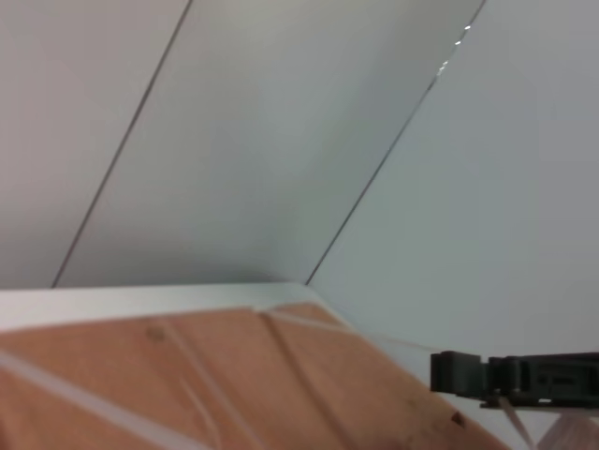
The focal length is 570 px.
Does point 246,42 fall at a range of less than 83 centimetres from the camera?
Yes
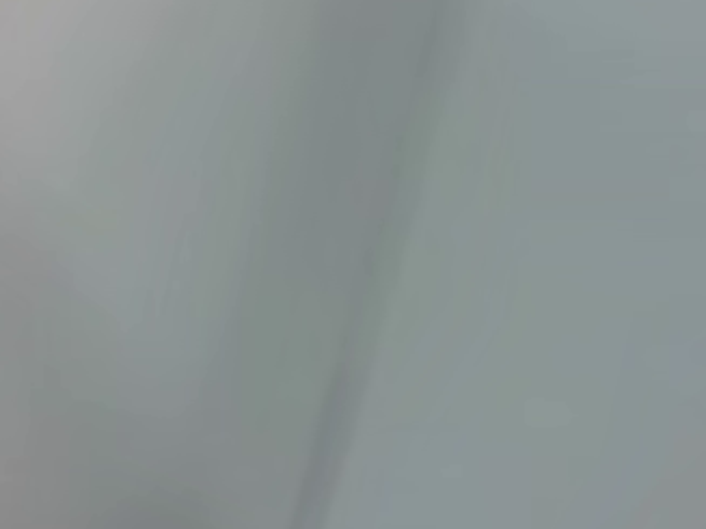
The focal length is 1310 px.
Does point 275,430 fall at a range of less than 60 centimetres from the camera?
No
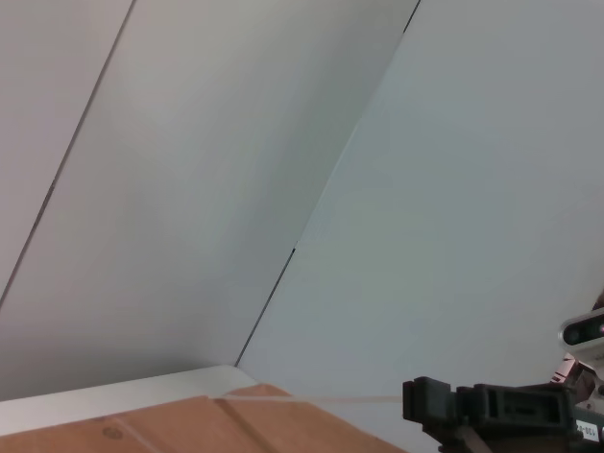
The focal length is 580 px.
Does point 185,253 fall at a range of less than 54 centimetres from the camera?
No
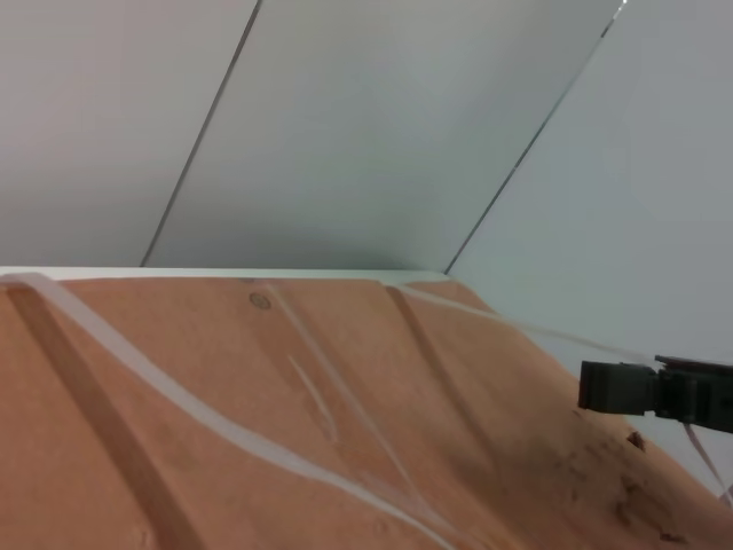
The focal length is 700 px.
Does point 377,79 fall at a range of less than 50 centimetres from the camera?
No
